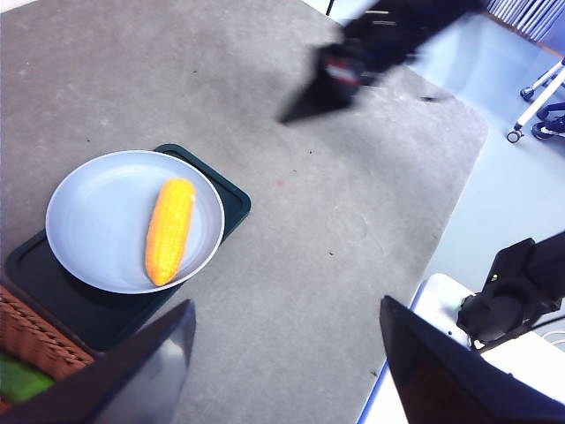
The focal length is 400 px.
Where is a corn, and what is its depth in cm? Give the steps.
Pixel: (169, 230)
Opposite edges: (157, 285), (179, 179)
Span in the image = sqrt((179 - 157)**2 + (285 - 179)**2) = 108 px
Real span ~ 13.9 cm
Depth = focal length * real span / span in the image = 400 * 13.9 / 108 = 51.5 cm
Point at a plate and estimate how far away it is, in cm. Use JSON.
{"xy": [93, 215], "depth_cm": 50.4}
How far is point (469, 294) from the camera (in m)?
0.586
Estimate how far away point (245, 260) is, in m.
0.532
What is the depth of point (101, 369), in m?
0.082
